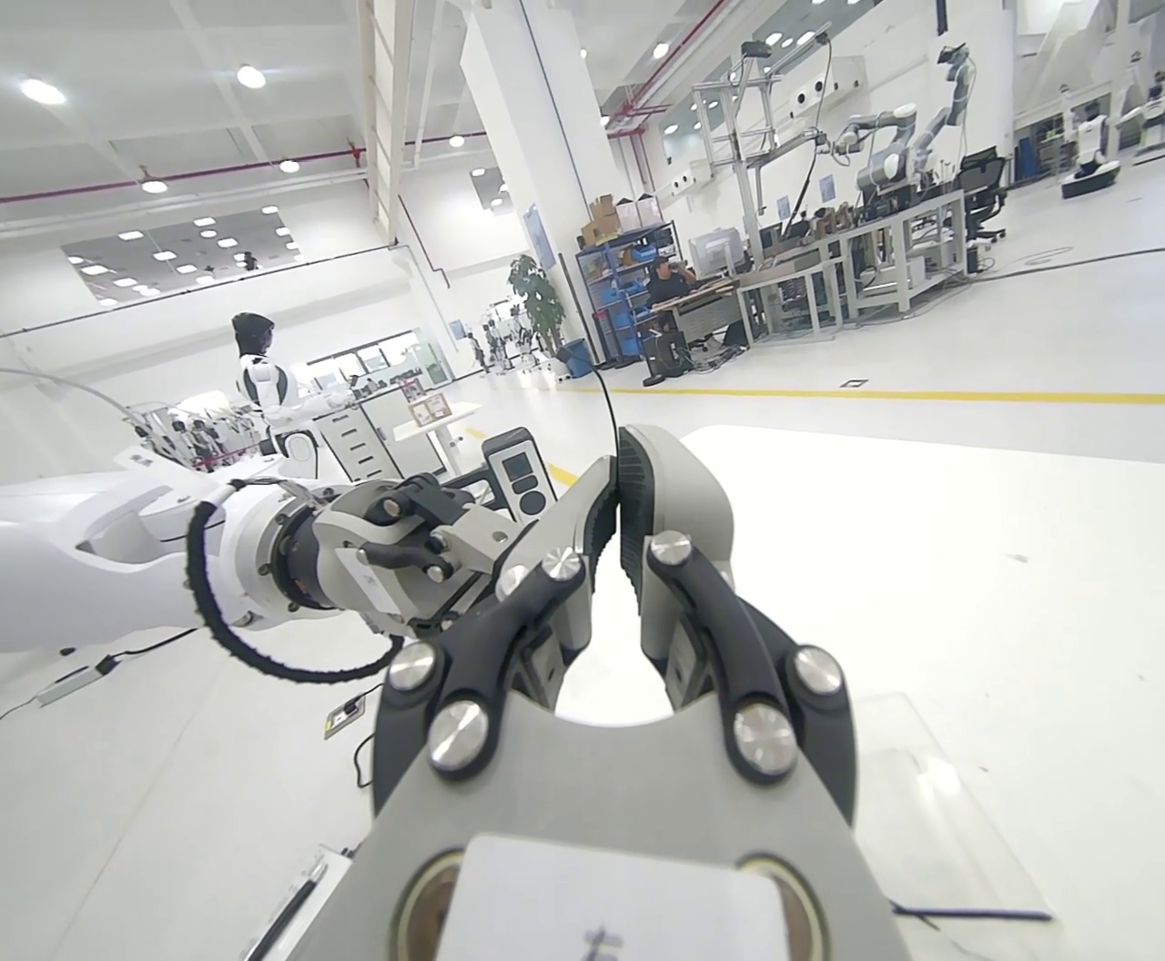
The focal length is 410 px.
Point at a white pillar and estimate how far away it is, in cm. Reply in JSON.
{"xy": [528, 78], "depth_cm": 400.2}
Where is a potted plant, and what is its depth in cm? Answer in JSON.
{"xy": [528, 278], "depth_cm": 523.8}
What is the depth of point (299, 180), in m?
5.811
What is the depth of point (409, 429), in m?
2.737
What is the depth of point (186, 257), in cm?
539.6
